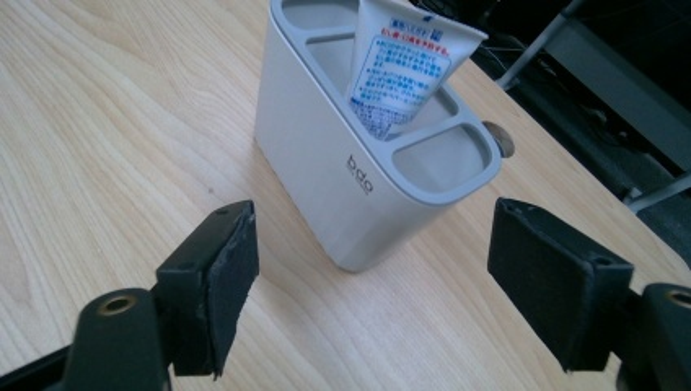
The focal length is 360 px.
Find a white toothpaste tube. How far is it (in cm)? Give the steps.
Location: (413, 44)
Opposite edges: (359, 22), (435, 90)
Size in the image = sqrt((435 - 359)^2 + (90 - 22)^2) = 102 px
Physical size ≈ 5.1 cm
Depth = focal length * physical size / size in the image = 360 * 5.1 / 102 = 18.0 cm
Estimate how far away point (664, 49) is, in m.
1.461
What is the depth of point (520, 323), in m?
0.279
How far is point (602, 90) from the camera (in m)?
1.492
